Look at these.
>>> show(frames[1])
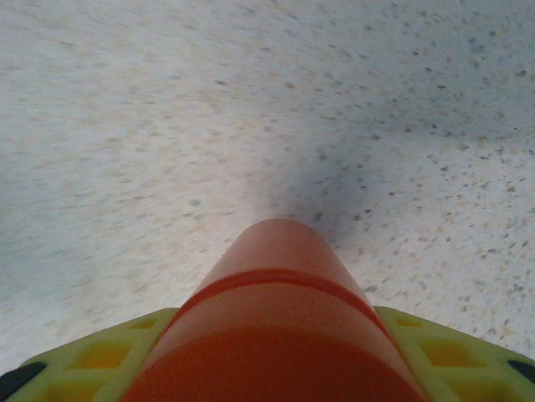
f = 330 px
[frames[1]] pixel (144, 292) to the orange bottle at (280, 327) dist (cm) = 18
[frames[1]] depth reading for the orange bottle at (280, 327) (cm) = 5
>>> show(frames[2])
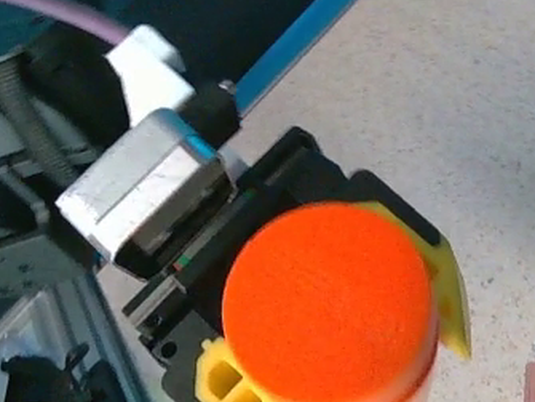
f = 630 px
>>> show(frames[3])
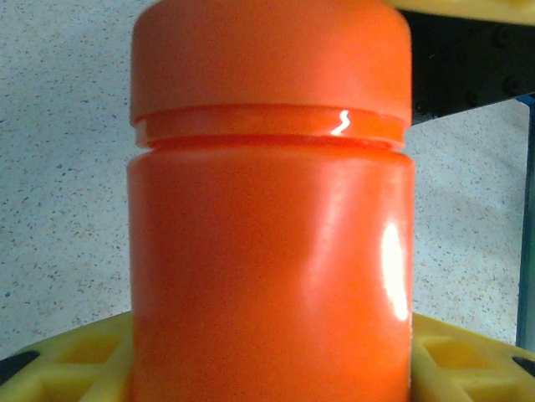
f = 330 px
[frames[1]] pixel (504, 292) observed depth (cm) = 16
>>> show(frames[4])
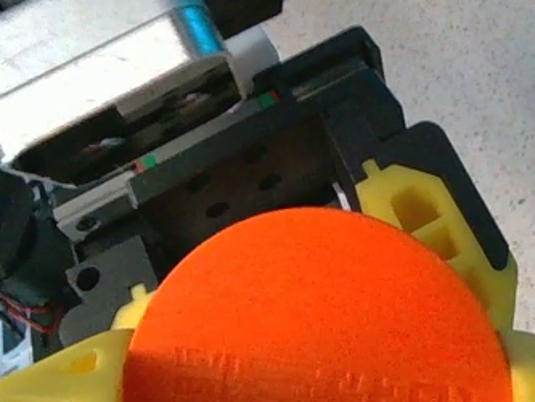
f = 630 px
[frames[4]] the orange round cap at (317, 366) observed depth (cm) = 8
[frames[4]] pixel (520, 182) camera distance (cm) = 41
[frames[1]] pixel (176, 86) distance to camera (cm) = 19
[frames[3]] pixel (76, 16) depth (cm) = 37
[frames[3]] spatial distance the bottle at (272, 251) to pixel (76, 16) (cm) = 45
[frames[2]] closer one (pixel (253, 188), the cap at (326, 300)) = cap at (326, 300)
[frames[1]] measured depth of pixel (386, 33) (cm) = 16
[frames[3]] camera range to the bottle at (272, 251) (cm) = 5
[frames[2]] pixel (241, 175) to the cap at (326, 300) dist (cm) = 11
